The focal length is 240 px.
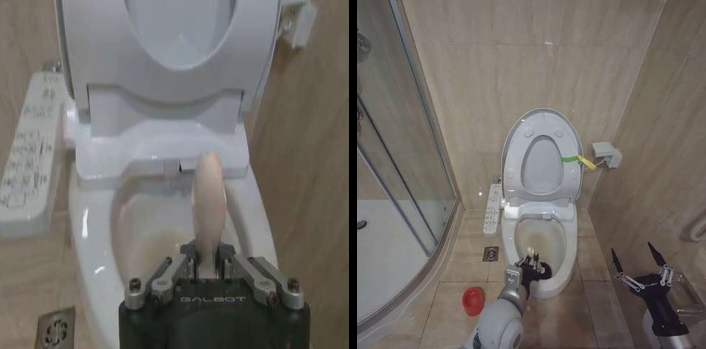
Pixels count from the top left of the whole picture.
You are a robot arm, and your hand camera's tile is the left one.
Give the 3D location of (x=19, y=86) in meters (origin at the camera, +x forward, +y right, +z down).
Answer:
(0.694, -0.425, -0.181)

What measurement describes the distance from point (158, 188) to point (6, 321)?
0.569m

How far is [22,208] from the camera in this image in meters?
0.351

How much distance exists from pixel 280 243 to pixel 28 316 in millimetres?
882

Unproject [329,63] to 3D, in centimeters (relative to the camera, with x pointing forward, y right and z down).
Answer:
(64.0, 44.8, -24.4)

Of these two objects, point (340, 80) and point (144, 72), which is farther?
point (340, 80)

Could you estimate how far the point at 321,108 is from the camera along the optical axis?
67.4 centimetres

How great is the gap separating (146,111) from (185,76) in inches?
4.14

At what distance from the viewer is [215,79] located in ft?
1.530

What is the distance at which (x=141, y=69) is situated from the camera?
0.434 m

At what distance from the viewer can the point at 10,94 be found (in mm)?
697

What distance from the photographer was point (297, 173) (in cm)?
78.5

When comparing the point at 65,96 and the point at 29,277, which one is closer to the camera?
the point at 65,96

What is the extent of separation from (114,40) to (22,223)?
9.72 inches

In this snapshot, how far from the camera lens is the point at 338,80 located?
24.11 inches

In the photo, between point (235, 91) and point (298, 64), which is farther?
point (298, 64)

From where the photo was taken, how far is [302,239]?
0.777 meters

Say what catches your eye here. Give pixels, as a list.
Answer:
- toilet brush (209, 204)
